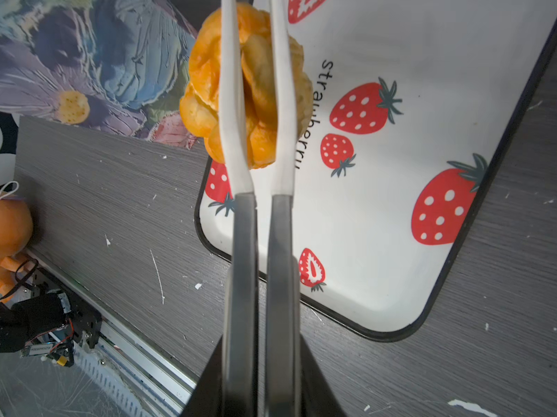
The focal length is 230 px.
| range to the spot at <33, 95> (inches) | 5.9 |
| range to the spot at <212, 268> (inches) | 12.0 |
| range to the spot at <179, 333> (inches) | 12.9 |
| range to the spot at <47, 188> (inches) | 16.7 |
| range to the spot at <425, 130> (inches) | 8.8 |
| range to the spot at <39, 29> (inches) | 5.4 |
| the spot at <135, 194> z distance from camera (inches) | 13.7 |
